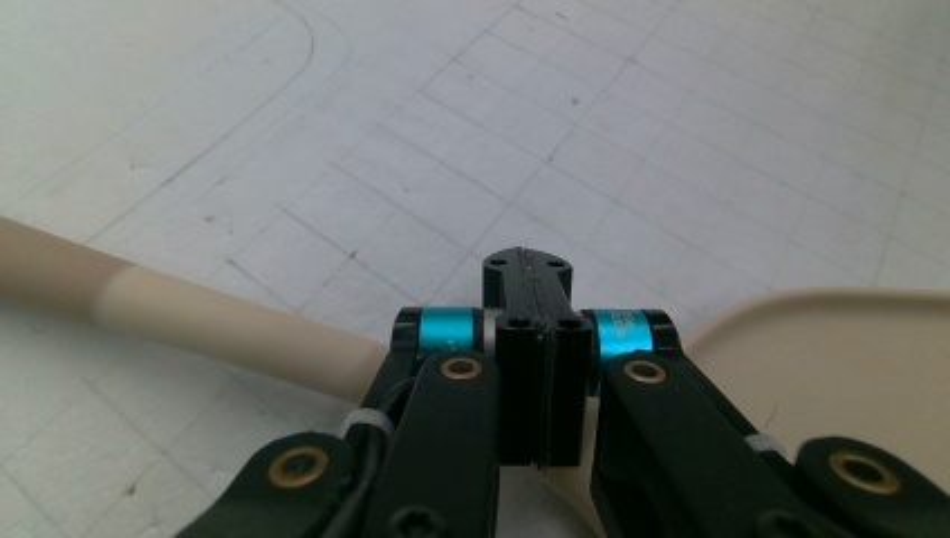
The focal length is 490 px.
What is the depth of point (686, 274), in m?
0.13
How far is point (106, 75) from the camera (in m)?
0.15
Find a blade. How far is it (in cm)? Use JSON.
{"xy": [830, 348], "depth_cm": 12.3}
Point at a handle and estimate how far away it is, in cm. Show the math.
Position in the image: (202, 319)
Endpoints: (174, 343), (193, 283)
Span in the image = sqrt((193 - 174)**2 + (343 - 283)**2) = 63 px
Real span ~ 1.4 cm
Distance = focal length * real span / span in the image = 490 * 1.4 / 63 = 10.9 cm
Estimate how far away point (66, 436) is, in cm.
10.1
